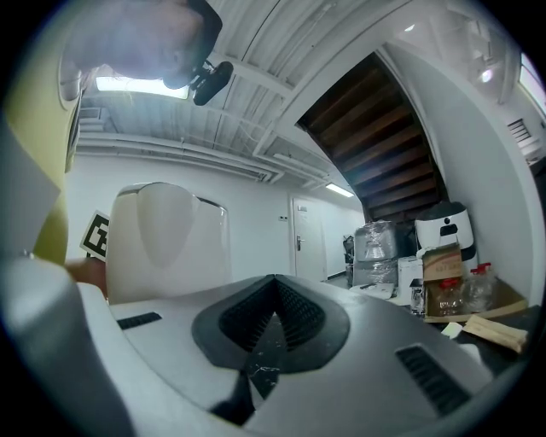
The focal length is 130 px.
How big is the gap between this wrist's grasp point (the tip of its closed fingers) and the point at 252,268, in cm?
229.8

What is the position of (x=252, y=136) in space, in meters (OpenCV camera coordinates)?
(-0.368, -1.320, 1.909)

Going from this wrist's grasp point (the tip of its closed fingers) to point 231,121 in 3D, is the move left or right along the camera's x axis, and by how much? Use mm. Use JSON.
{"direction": "left", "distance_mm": 628}

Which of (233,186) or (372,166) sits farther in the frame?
(233,186)

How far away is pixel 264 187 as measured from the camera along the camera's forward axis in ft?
8.859

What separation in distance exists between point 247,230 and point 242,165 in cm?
119.2

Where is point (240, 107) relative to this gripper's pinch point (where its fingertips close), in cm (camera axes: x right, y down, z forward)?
(-46.0, -152.7, 131.4)

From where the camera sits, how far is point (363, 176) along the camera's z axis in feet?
5.624

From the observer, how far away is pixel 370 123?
3.887 feet

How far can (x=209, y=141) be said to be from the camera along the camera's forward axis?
1.886 meters

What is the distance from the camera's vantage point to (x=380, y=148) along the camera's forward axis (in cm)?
129.8

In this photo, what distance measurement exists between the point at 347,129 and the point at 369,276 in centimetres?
182.0

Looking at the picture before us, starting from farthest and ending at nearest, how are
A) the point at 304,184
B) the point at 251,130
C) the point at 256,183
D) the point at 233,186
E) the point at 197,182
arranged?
the point at 304,184 > the point at 256,183 > the point at 233,186 > the point at 197,182 > the point at 251,130

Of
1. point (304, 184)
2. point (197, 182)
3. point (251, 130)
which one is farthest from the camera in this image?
point (304, 184)

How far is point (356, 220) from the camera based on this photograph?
4.554 metres

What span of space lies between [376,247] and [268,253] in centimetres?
178.8

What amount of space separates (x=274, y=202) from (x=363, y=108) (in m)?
2.202

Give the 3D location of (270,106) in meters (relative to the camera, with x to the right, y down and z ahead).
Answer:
(-0.061, -1.484, 1.429)

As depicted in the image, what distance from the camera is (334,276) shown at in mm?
3306

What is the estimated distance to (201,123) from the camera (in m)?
1.548

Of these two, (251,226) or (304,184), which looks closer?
(251,226)

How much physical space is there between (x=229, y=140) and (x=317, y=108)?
146.8 centimetres

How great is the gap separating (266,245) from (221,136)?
2108 mm

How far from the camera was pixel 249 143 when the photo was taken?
207.5 cm

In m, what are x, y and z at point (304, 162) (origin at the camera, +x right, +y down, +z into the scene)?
(0.555, -1.008, 2.285)

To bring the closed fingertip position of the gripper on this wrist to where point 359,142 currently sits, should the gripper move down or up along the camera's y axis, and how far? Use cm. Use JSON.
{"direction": "up", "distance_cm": 101.2}

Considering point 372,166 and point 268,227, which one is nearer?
point 372,166
